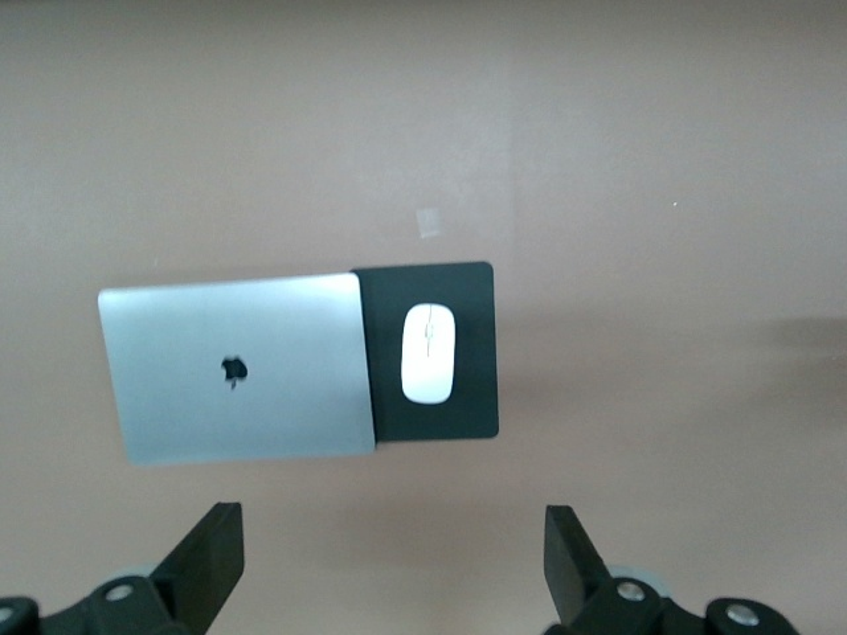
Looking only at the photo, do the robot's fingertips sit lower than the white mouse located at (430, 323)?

Yes.

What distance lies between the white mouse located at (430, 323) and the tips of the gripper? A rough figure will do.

The gap is 41 cm.

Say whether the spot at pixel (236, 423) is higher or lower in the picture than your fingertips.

In the picture, the spot at pixel (236, 423) appears higher than the fingertips.

